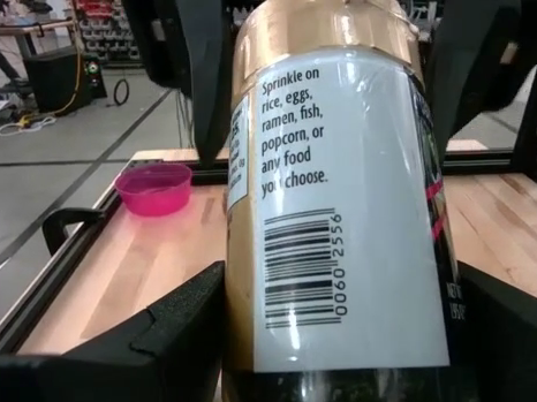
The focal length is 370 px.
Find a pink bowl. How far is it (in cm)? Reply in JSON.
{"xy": [153, 196], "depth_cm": 56.1}
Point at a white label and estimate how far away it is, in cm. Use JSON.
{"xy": [348, 304], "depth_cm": 7.2}
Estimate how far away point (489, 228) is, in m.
0.536
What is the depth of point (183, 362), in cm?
7.0
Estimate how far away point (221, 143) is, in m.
0.134
